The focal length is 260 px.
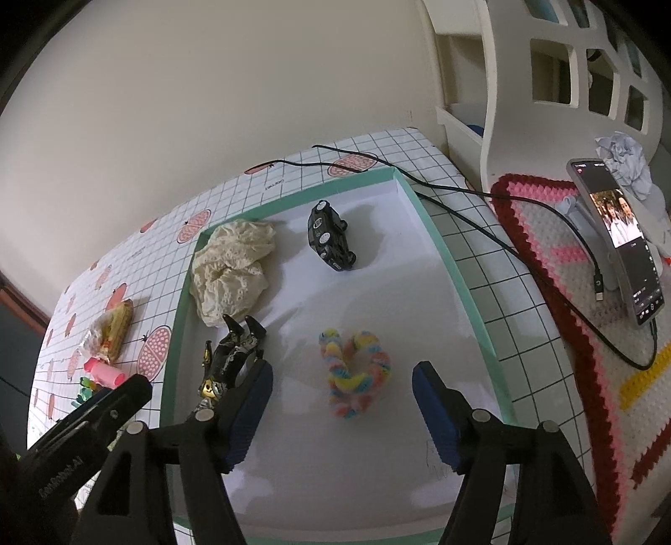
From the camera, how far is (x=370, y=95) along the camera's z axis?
32.4 centimetres

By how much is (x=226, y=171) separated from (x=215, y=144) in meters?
0.063

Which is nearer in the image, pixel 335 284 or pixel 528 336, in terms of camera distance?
pixel 528 336

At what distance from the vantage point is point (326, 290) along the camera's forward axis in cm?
20.6

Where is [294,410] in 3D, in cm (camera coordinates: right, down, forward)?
(-2.6, 8.3, 15.8)

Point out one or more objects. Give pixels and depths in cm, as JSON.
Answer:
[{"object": "cream scrunchie", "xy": [233, 266], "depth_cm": 22.0}]

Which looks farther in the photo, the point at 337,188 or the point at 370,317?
the point at 337,188

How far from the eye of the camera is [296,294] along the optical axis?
21.2 centimetres

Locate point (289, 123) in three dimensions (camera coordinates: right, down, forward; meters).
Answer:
(-0.076, -0.286, 0.375)

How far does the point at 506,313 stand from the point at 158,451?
0.669 feet

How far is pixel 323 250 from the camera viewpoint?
0.196 metres

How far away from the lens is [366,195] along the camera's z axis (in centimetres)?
25.7

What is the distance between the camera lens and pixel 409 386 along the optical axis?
0.480 ft

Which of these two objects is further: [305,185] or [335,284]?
[305,185]

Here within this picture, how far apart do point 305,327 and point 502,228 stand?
19.2 cm

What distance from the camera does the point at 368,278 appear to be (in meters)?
0.201

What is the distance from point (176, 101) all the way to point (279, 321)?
443mm

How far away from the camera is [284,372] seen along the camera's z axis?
0.579ft
